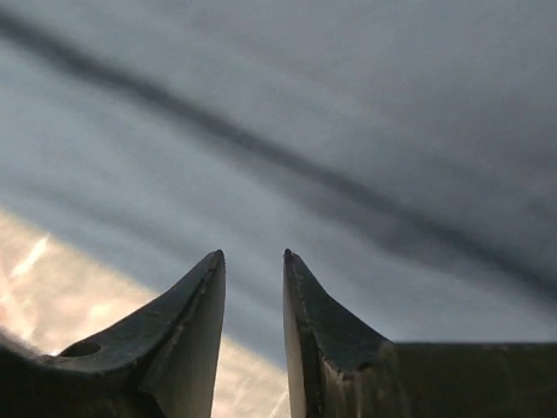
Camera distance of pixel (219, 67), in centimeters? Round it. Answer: ~15 cm
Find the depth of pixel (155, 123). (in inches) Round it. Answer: ~7 in
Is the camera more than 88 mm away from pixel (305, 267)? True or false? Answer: True
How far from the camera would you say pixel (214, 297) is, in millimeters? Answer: ~129 mm
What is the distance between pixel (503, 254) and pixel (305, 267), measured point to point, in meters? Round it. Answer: ~0.07 m
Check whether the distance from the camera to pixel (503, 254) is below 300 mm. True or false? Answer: True
